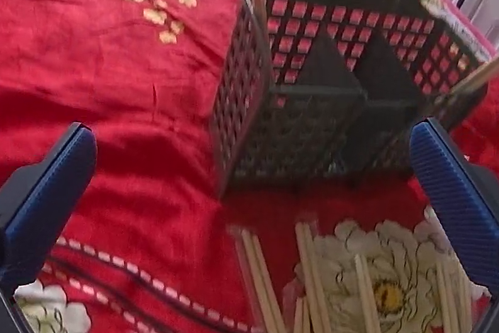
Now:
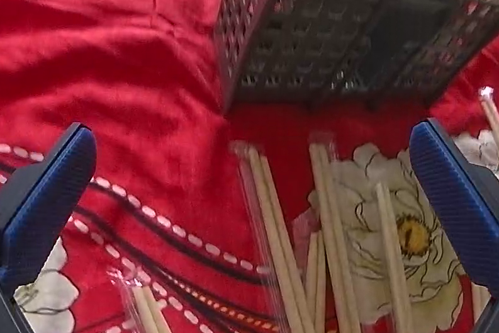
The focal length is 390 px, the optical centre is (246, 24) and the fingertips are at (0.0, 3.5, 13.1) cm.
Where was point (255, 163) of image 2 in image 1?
[248, 242]
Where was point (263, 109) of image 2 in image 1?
[254, 194]
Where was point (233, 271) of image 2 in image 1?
[231, 332]
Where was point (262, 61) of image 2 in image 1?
[252, 157]
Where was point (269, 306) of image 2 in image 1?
out of view
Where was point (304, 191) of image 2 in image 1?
[290, 264]
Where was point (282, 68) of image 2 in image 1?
[269, 162]
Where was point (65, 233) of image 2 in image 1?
[88, 302]
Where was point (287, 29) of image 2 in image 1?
[272, 134]
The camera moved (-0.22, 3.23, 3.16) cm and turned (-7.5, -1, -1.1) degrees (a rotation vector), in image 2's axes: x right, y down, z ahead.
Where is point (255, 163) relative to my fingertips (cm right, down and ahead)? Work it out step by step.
Same point in image 1: (248, 242)
Lens distortion: too large to triangulate
Estimated depth: about 19.9 cm
Right of the camera: about 0.5 cm
Down from the camera: about 7.5 cm
Offset = (right, down, depth) - fingertips = (0.5, 7.5, 19.9) - (0.0, 3.5, 13.1) = (0.5, 4.0, 6.8) cm
Between the fingers? no
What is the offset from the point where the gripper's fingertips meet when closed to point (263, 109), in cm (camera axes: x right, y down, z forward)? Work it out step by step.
Same point in image 1: (254, 194)
Lens distortion: too large to triangulate
Estimated depth: about 23.3 cm
Right of the camera = (x - centre x) * depth / focal length = (263 - 246) * 23.3 / 390 = 1.0 cm
Down from the camera = (y - centre y) * depth / focal length = (109 - 24) * 23.3 / 390 = 5.1 cm
Offset = (right, down, depth) - fingertips = (1.0, 5.1, 23.3) - (0.0, 3.5, 13.1) = (1.0, 1.6, 10.2) cm
Between the fingers? no
